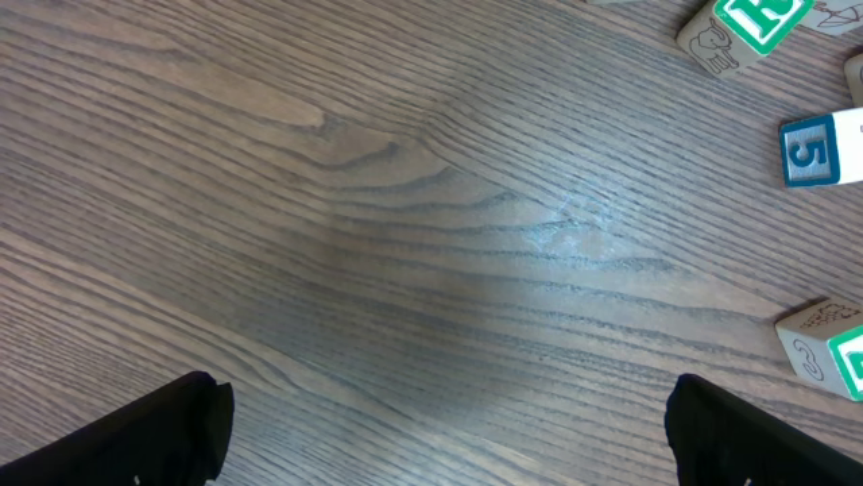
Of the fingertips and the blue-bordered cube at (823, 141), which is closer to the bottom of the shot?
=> the fingertips
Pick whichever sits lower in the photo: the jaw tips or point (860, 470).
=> point (860, 470)
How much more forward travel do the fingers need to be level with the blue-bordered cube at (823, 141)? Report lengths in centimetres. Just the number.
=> 11.4
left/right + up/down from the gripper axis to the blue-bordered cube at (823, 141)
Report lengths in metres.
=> 0.166 to the right and 0.031 up
